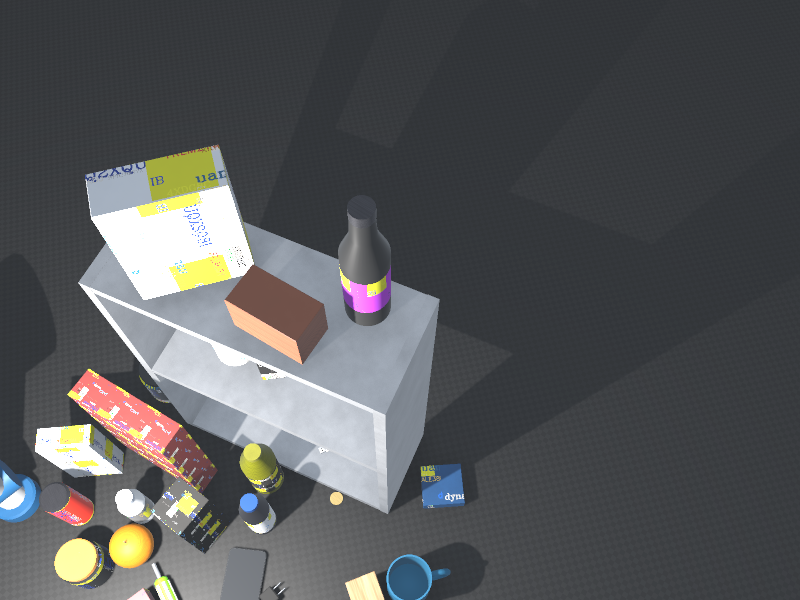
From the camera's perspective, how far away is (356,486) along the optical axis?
1505 mm

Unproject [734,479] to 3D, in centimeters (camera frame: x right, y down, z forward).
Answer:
(64.9, 34.8, 153.3)

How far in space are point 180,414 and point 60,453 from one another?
22.8 centimetres

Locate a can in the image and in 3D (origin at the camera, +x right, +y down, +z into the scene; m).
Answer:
(66, 503), at (-0.580, 0.354, 1.374)

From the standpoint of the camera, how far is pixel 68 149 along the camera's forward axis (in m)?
1.866

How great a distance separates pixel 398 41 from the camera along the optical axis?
2023 mm

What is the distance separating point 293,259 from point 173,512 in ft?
1.748

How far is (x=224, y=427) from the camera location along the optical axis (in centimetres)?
155.3

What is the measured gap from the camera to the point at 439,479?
1.500 m

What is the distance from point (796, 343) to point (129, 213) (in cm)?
139.8

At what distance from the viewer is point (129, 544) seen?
4.599 feet

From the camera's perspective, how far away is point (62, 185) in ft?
5.974

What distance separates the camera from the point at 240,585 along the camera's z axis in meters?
1.432

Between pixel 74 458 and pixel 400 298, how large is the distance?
75.7cm

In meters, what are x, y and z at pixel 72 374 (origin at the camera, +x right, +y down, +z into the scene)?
(-0.670, 0.152, 1.617)

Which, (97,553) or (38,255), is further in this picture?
(38,255)

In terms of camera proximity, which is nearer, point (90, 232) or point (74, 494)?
point (74, 494)

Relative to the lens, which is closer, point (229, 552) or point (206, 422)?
point (229, 552)

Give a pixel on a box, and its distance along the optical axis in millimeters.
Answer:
(79, 450), 1374 millimeters
